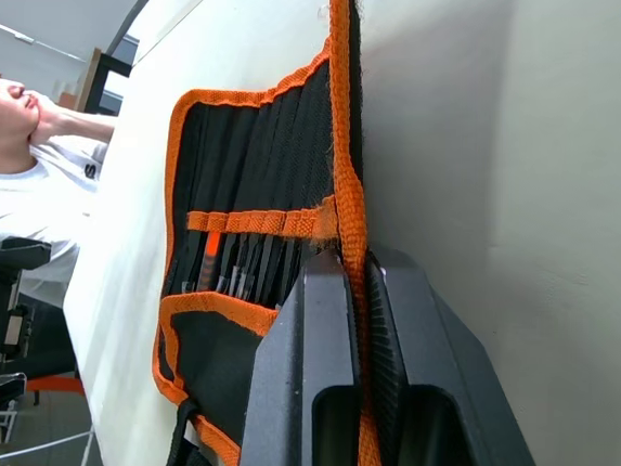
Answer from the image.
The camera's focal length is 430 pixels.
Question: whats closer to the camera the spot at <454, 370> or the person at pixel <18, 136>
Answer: spot at <454, 370>

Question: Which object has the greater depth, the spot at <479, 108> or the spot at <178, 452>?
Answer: spot at <178, 452>

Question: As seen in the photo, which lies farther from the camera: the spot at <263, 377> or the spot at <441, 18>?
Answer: spot at <441, 18>

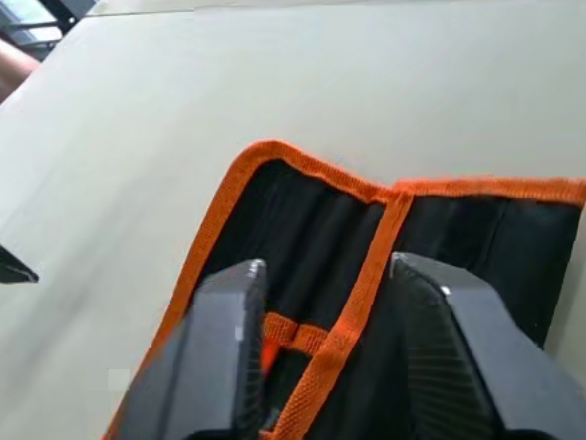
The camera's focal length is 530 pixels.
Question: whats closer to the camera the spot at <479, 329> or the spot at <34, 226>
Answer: spot at <479, 329>

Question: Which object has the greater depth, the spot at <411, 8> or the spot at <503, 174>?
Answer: spot at <411, 8>

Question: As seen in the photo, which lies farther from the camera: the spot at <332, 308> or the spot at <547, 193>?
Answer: spot at <332, 308>

